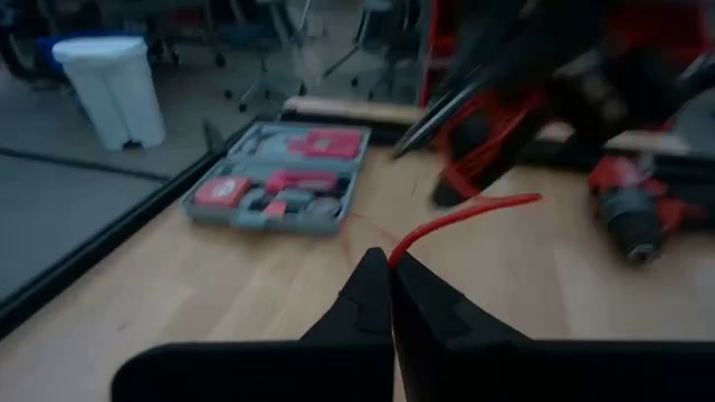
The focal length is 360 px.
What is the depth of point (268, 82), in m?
3.259
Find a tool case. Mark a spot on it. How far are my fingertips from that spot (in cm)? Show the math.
Where the fingertips would meet: pixel (393, 267), depth ≈ 11.0 cm
Tool case: pixel (276, 188), depth ≈ 46.9 cm
Ahead = object depth - fingertip depth = 46.9 - 11.0 = 35.9 cm
Right of the fingertips ≈ -11.8 cm
Down from the fingertips ≈ -4.0 cm
Straight-line distance = √(ahead² + right² + down²) = √(35.9² + (-11.8)² + (-4.0)²) = 38.0 cm
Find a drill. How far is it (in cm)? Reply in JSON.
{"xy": [649, 208], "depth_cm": 38.3}
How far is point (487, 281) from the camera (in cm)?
36.2
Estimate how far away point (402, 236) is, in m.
0.422
